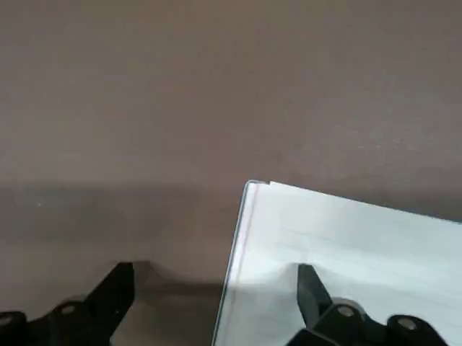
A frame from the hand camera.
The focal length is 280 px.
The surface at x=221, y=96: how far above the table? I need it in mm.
0

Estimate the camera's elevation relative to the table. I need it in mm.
151

